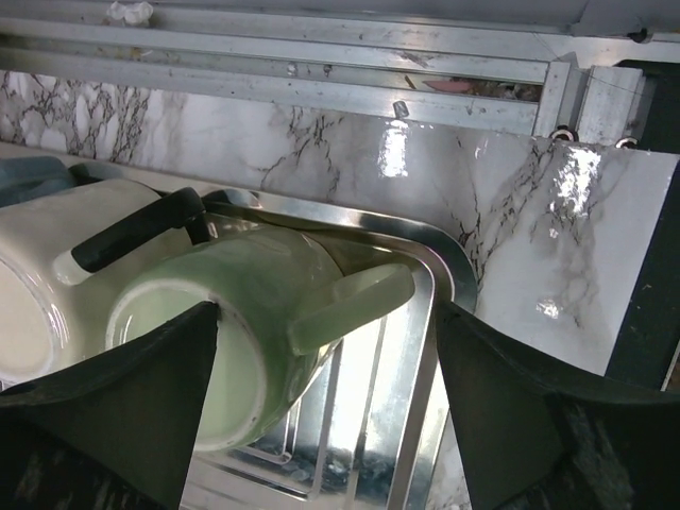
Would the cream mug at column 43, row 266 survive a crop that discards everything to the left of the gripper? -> No.
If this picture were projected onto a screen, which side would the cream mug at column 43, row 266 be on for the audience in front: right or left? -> Left.
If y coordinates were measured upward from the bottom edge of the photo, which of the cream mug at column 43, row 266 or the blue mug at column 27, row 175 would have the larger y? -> The blue mug.
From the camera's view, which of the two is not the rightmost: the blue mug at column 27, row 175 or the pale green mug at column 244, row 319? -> The blue mug.
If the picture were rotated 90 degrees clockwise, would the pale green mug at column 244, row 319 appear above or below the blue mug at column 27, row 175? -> Below.
